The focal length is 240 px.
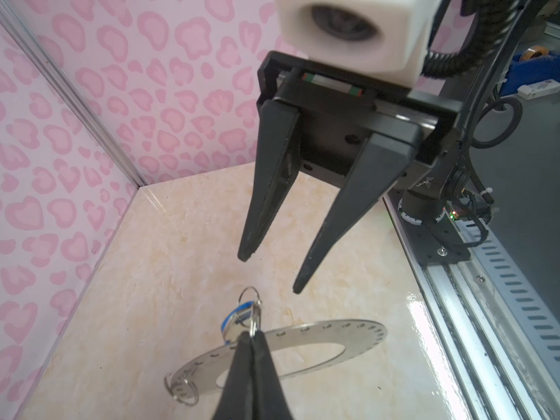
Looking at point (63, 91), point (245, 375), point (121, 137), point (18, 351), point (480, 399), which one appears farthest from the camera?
point (121, 137)

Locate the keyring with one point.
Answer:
(354, 336)

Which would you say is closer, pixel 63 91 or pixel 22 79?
pixel 22 79

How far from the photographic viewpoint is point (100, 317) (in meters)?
0.467

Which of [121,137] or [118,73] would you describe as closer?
[118,73]

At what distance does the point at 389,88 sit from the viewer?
0.117 m

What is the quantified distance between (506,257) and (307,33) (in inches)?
19.01

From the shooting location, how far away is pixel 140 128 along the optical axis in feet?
2.204

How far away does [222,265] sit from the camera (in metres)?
0.492

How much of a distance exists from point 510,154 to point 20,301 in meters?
1.019

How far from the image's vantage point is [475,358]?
1.092ft

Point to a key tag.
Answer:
(235, 321)

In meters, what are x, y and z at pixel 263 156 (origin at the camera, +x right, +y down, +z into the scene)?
(-0.009, -0.026, 0.121)

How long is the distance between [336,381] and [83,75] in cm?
84.3

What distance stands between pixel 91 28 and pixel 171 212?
44.8 centimetres

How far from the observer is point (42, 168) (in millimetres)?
491

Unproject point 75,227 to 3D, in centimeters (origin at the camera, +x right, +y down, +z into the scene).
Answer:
(-53.7, 4.3, 55.2)

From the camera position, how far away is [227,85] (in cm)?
61.1

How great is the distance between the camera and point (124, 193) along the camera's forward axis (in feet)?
2.396
